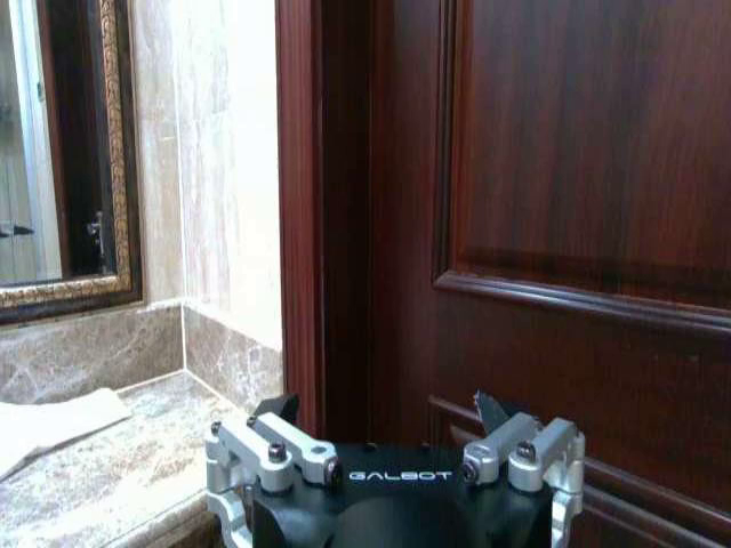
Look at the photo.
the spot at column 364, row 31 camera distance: 0.553 m
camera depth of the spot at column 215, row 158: 0.701 m
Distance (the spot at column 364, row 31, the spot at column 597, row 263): 0.398 m
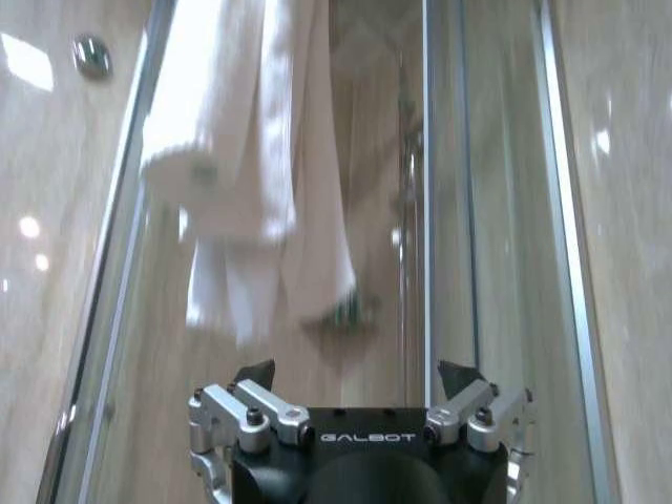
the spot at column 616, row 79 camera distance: 0.608 m
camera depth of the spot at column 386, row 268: 1.080 m
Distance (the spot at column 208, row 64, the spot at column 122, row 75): 0.717 m
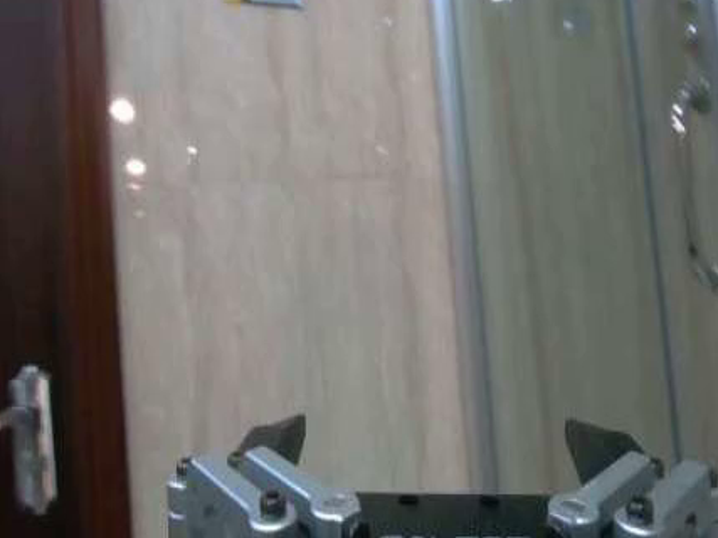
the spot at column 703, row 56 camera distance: 0.524 m
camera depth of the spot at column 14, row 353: 0.789 m
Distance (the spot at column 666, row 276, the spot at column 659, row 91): 0.148 m
